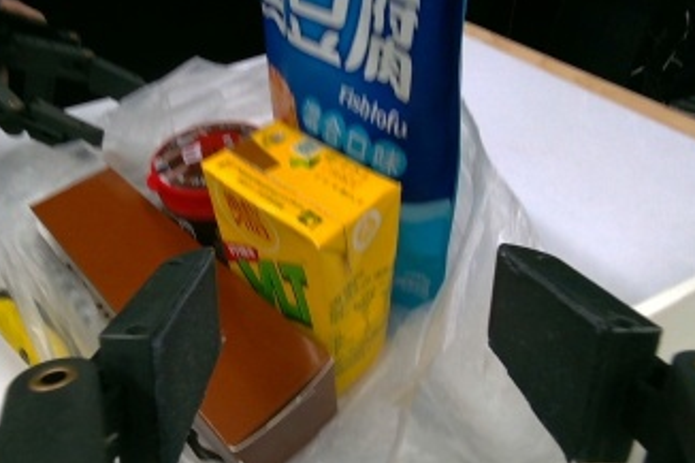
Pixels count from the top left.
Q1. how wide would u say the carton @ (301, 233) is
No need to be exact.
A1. About 90 mm.

